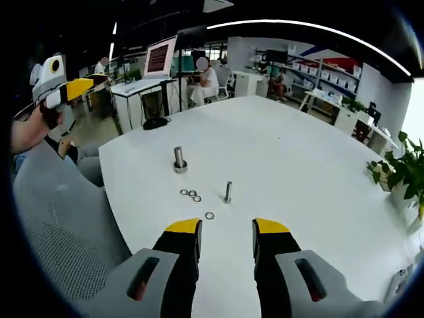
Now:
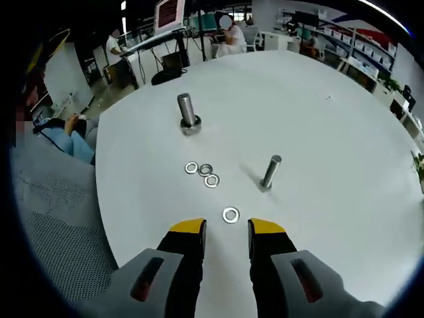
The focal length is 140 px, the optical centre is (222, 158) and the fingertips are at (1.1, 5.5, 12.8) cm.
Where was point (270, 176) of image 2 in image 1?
[228, 193]
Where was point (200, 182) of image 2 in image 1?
[189, 200]
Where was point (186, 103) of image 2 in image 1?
[179, 153]
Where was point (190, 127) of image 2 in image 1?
[180, 168]
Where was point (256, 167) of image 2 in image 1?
[222, 191]
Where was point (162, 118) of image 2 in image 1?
[158, 160]
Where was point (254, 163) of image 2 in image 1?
[222, 186]
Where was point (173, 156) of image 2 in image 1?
[170, 185]
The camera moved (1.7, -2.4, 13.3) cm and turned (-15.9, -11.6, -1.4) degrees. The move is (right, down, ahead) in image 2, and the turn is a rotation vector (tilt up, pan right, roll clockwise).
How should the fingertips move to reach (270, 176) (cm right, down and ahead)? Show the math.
In image 1: (228, 193)
Lens distortion: small
Corrected for the turn = (228, 193) rotated by (15.9, 11.6, 1.4) degrees = (256, 154)
Disparity in y = 154 - 176 = -22 px
Pixels from centre = 154 - 158 = -4 px
Depth = (focal length * move down - pixels from centre * move ahead) / disparity = (140 * (-2.4) - (-4) * 13.3) / (-22) = (-336 - (-53.2)) / (-22) = -282.8 / (-22) = 12.9 cm
Right of the camera ~ 4.6 cm
Down from the camera ~ 1.8 cm
From the fingertips = (right, down, depth) - fingertips = (4.6, 1.8, 12.9) - (1.1, 5.5, 12.8) = (3.5, -3.7, 0.1) cm
Between the fingers? no
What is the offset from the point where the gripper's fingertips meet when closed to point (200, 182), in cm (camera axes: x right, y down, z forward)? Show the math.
In image 1: (189, 200)
Lens distortion: too large to triangulate
Estimated depth ~ 17.4 cm
Right of the camera = (x - centre x) * depth / focal length = (200 - 222) * 17.4 / 140 = -2.7 cm
Down from the camera = (y - centre y) * depth / focal length = (182 - 158) * 17.4 / 140 = 3.0 cm
From the fingertips = (right, down, depth) - fingertips = (-2.7, 3.0, 17.4) - (1.1, 5.5, 12.8) = (-3.8, -2.5, 4.6) cm
Between the fingers? no
